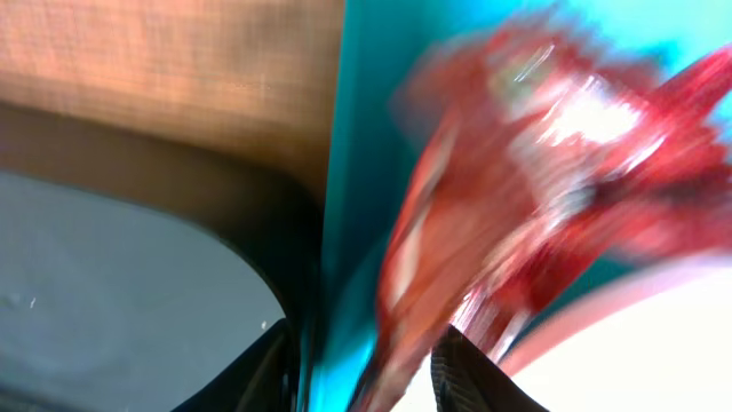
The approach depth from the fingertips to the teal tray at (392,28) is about 2 cm.
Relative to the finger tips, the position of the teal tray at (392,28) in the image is higher.
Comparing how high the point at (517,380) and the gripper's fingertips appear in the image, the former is lower.
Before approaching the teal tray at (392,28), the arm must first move 1 cm to the right and 7 cm up.
